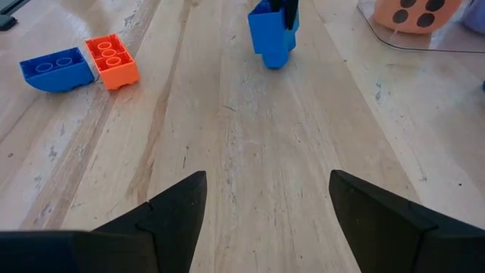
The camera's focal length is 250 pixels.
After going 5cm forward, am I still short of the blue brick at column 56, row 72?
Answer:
Yes
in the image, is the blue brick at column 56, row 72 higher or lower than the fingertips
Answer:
Higher
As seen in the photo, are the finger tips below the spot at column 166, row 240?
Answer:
No
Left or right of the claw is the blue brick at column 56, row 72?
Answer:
Left
